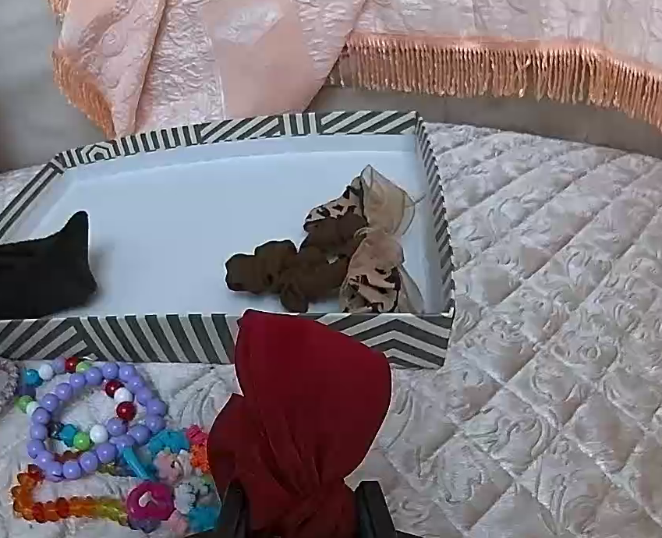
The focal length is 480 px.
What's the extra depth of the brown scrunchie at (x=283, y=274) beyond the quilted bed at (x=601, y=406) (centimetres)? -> 5.1 cm
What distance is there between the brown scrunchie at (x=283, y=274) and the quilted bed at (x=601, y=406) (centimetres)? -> 17.1 cm
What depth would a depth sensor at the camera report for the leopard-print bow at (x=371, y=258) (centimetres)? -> 22.9 cm
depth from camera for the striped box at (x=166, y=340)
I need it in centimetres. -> 21.9 cm
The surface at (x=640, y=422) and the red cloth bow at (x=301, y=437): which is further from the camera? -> the surface at (x=640, y=422)
